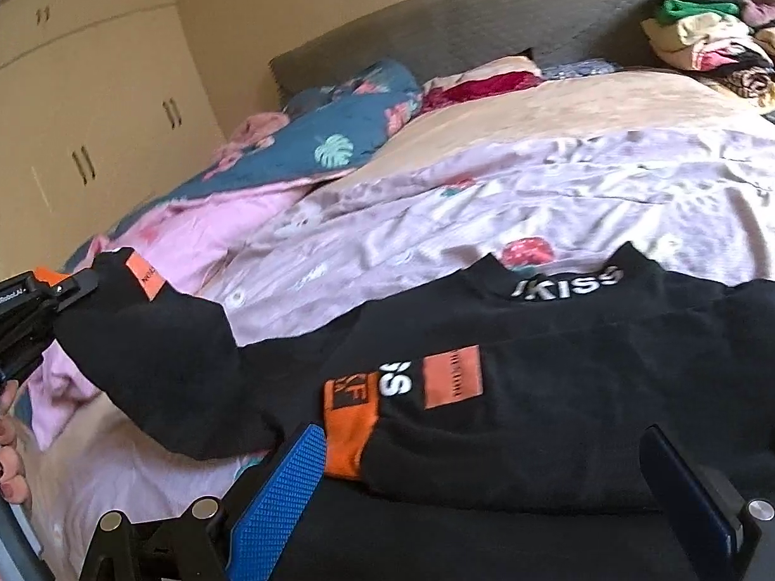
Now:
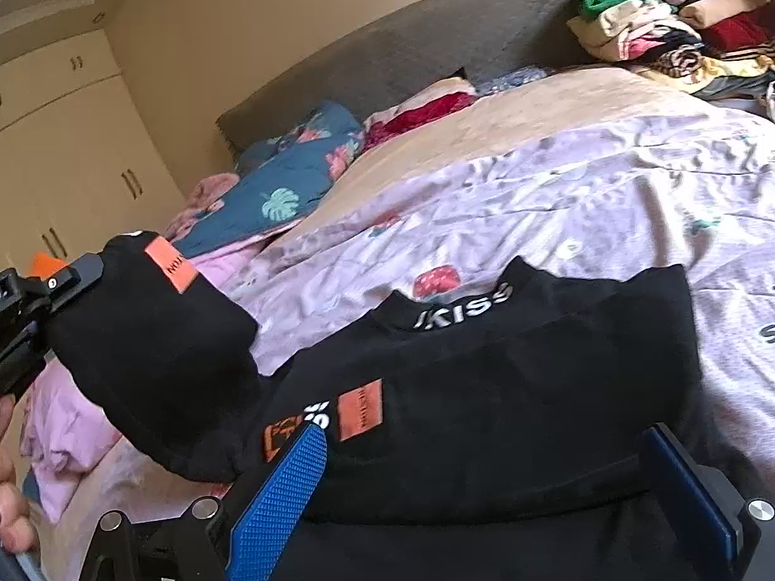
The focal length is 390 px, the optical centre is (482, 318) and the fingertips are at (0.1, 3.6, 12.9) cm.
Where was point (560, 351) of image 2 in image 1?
[678, 345]
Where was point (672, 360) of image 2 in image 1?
out of view
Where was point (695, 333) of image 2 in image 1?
out of view
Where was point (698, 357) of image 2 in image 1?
out of view
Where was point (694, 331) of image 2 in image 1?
out of view
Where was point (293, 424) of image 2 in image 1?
[360, 383]
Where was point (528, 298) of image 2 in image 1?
[638, 285]
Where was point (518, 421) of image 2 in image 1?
[639, 410]
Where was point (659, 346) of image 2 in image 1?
out of view
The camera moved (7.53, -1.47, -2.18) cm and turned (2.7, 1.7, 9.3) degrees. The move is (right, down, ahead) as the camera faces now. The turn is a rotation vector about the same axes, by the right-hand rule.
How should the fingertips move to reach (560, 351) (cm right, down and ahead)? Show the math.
Same point in image 1: (678, 345)
Lens distortion: too large to triangulate
Estimated depth ~ 26.9 cm
Right of the camera = (x - centre x) * depth / focal length = (560 - 482) * 26.9 / 390 = 5.4 cm
Down from the camera = (y - centre y) * depth / focal length = (351 - 318) * 26.9 / 390 = 2.3 cm
Offset = (right, down, depth) - fingertips = (5.4, 2.3, 26.9) - (0.1, 3.6, 12.9) = (5.3, -1.3, 14.0) cm
If I closed now, would that point be between the fingertips? no
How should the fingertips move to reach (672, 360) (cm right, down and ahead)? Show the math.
Same point in image 1: out of view, so can't triangulate
Estimated depth ~ 21.6 cm
Right of the camera ~ 11.5 cm
Down from the camera ~ 2.5 cm
Offset = (right, down, depth) - fingertips = (11.5, 2.5, 21.6) - (0.1, 3.6, 12.9) = (11.4, -1.1, 8.7) cm
If I closed now, would that point be between the fingertips? no
